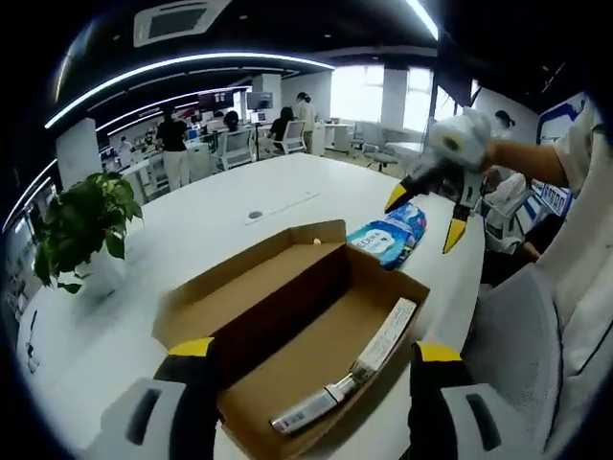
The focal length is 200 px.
- farther from lens, the surface at (343,380) or the surface at (195,317): The surface at (195,317)
- depth at the surface at (450,232): 21.2 centimeters
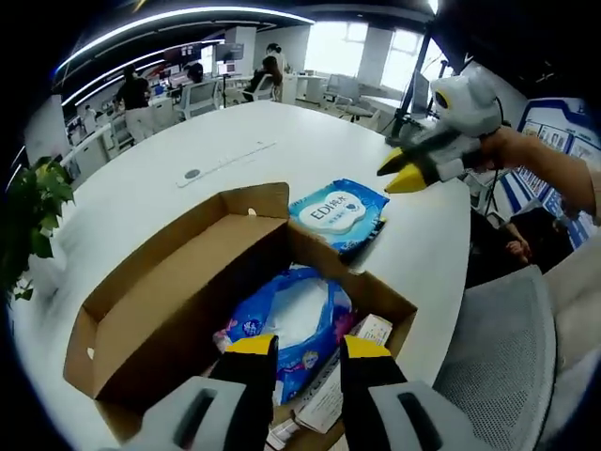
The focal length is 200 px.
- farther from lens, the surface at (311,79) or the surface at (346,196): The surface at (311,79)
- depth at the surface at (156,336): 11.3 centimeters
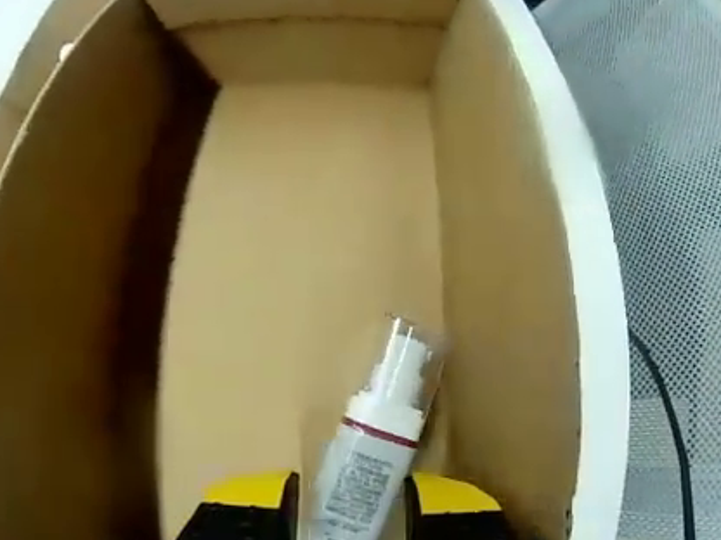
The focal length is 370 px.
- farther from lens, the surface at (90,319) or the surface at (200,298): The surface at (200,298)
- depth at the surface at (352,246): 16.1 centimeters
